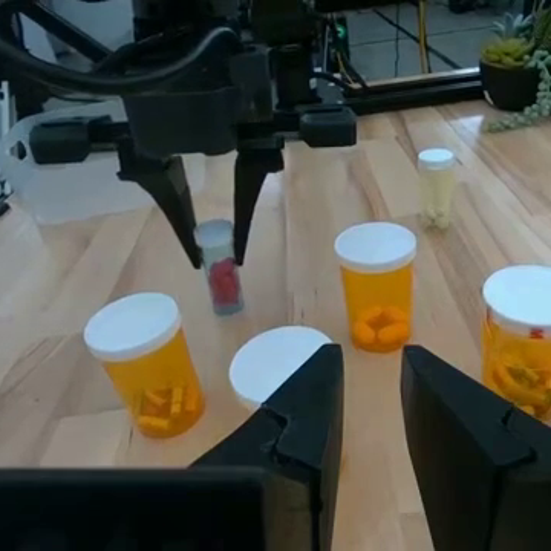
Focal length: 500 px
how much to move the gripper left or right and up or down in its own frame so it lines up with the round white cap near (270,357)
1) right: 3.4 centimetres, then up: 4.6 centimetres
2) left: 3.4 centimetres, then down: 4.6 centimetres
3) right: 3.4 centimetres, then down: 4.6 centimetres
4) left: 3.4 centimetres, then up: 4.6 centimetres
2
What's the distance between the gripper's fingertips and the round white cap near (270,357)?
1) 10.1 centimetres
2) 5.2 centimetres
1
